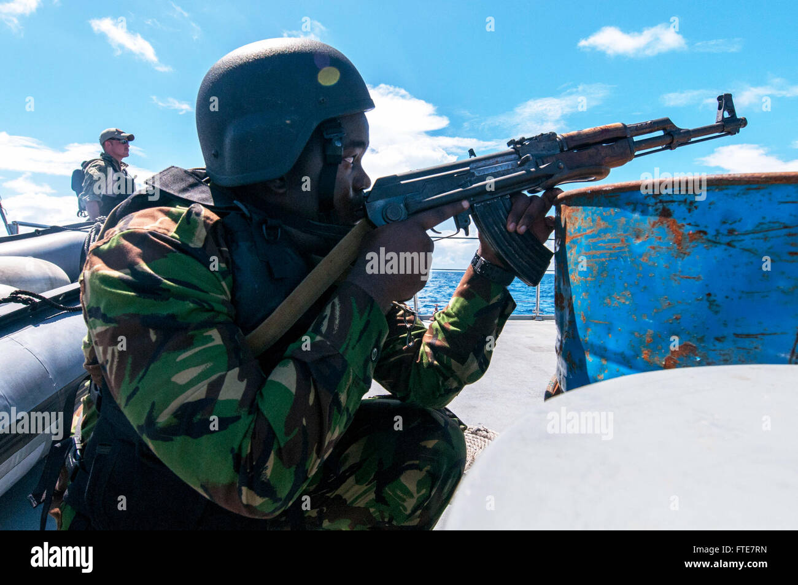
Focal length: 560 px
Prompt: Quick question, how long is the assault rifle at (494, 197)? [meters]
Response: 0.888 meters

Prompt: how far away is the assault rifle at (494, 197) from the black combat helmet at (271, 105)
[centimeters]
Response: 38.1 centimeters

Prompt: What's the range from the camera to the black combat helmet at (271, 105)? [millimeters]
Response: 764 millimeters

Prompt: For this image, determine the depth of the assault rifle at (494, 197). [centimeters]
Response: 92.1 centimeters

